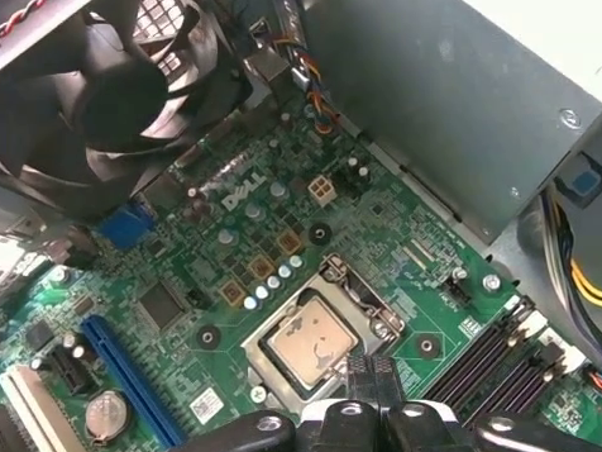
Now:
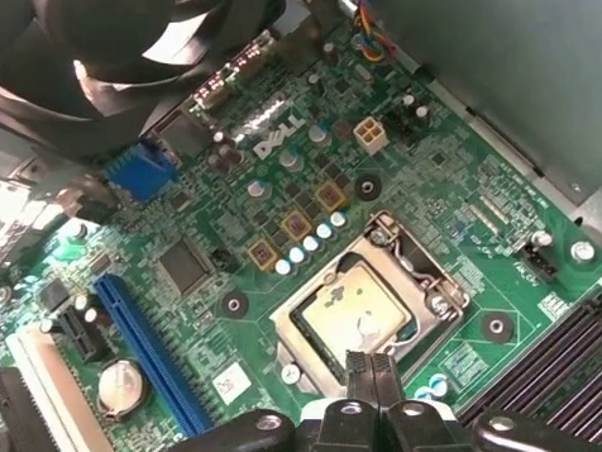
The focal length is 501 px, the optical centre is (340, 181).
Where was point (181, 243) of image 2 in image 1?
[159, 285]
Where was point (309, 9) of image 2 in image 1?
[269, 87]
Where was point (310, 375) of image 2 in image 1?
[277, 394]
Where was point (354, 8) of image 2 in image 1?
[306, 81]
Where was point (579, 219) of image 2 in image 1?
[490, 256]
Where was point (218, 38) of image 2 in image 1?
[197, 116]
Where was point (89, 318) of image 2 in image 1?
[76, 355]
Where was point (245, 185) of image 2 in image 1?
[216, 233]
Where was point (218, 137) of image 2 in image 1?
[191, 192]
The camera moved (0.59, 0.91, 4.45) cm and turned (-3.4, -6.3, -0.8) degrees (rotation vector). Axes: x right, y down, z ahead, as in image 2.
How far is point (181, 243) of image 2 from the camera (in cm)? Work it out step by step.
Match in image 1: (159, 285)
Lens distortion: small
With the camera's turn undone = (159, 285) rotated by (3.4, 6.3, 0.8) degrees = (219, 249)
Disparity in x = 219 - 181 = 38 px
Pixels from centre = 219 - 340 = -121 px
Depth = (focal length * move right - pixels from centre * move ahead) / disparity = (501 * 0.59 - (-121) * 4.45) / 38 = (295.59 - (-538.45)) / 38 = 834.04 / 38 = 21.9 cm
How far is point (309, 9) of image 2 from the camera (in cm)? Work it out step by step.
Match in image 1: (269, 87)
Lens distortion: small
With the camera's turn undone = (269, 87) rotated by (3.4, 6.3, 0.8) degrees = (326, 56)
Disparity in y = 56 - 9 = 47 px
Pixels from centre = 56 - 181 = -125 px
Depth = (focal length * move down - pixels from centre * move ahead) / disparity = (501 * 0.91 - (-125) * 4.45) / 47 = (455.91 - (-556.25)) / 47 = 1012.16 / 47 = 21.5 cm
